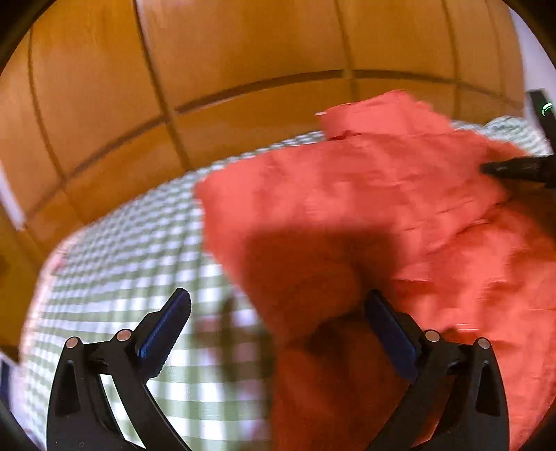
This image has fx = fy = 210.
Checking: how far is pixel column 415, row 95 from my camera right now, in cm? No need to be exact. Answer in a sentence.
Pixel column 415, row 95 is at a depth of 40cm.
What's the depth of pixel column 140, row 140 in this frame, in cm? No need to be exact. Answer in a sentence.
The estimated depth of pixel column 140, row 140 from the camera is 37cm.
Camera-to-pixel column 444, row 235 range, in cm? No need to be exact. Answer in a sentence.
The camera is separated from pixel column 444, row 235 by 13cm.
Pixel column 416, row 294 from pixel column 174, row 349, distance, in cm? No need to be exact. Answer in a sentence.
The distance of pixel column 416, row 294 from pixel column 174, row 349 is about 19cm.
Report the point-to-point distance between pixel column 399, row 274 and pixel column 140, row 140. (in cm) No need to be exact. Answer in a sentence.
Pixel column 399, row 274 and pixel column 140, row 140 are 52cm apart.
